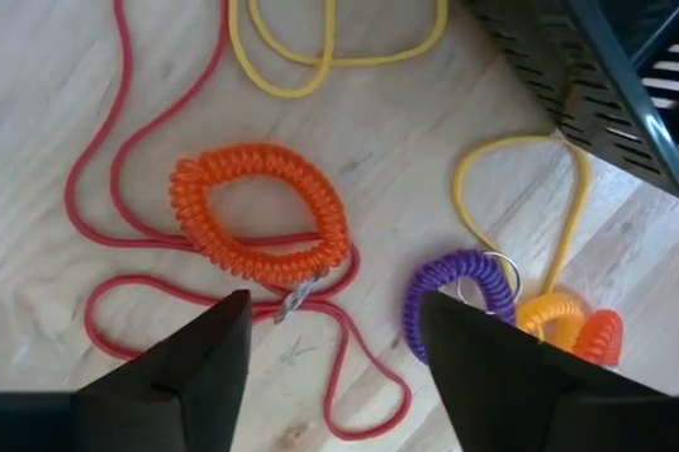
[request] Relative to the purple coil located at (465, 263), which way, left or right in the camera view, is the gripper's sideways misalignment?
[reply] left
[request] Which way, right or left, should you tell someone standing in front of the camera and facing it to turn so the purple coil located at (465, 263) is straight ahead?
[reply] left
